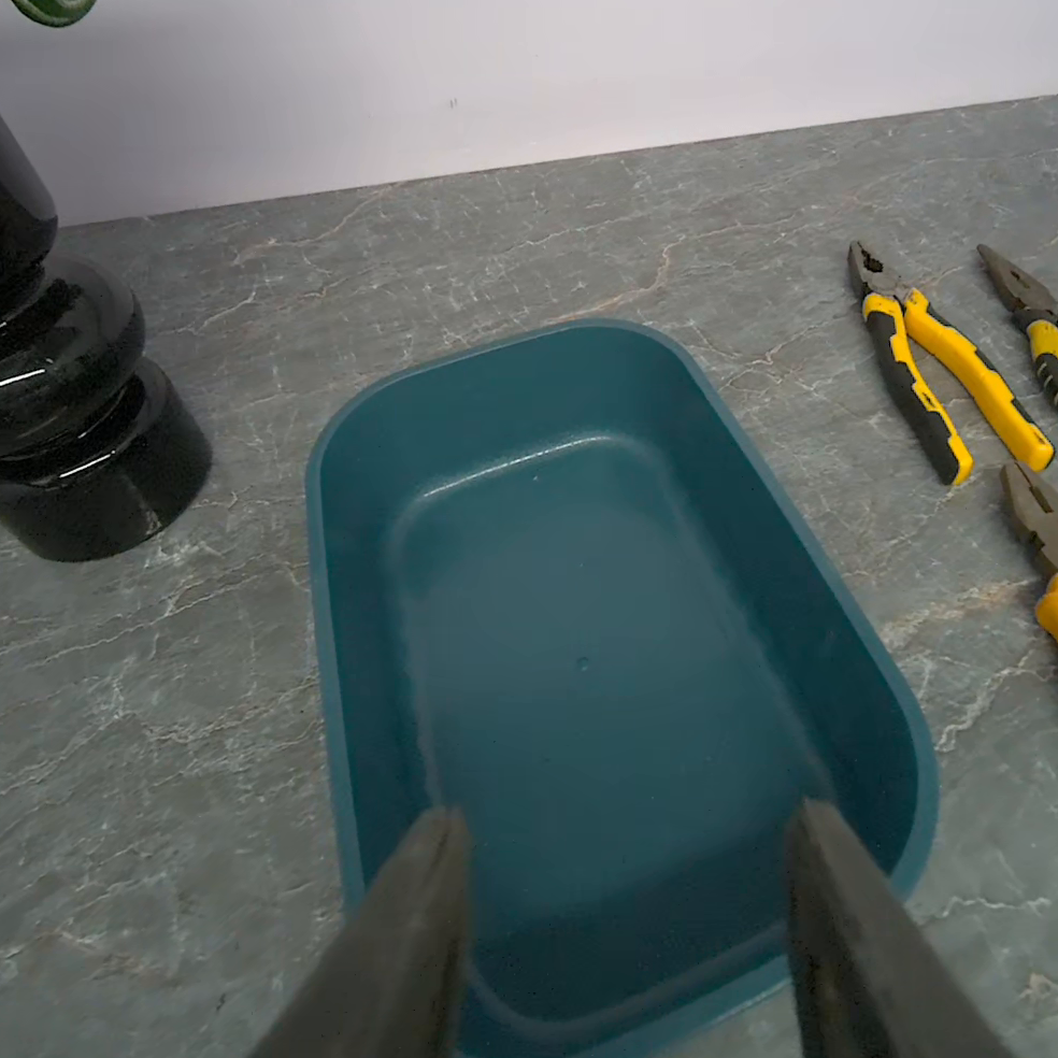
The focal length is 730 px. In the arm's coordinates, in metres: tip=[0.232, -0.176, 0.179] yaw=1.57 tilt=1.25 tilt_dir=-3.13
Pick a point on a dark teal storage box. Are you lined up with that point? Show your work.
Dark teal storage box: pixel (608, 652)
Spot straight below the gripper: (628, 1047)
Gap right in the image ≈ -0.005 m
Gap up in the image ≈ 0.119 m
Image right, in the arm's axes = (cos(yaw), sin(yaw)) = (cos(1.57), sin(1.57)) = (0.001, 1.000)
Image up, in the arm's axes = (-sin(yaw), cos(yaw)) = (-1.000, 0.001)
Move = gap right × image right + gap up × image up = -0.005 × (0.001, 1.000) + 0.119 × (-1.000, 0.001) = (-0.119, -0.005) m
New position = tip + move = (0.232, -0.176) + (-0.119, -0.005) = (0.113, -0.181) m
Distance to move = √((-0.119)² + (-0.005)²) = 0.119 m
Lined up (within 0.02 m)? 0.119 ≥ 0.02, so no
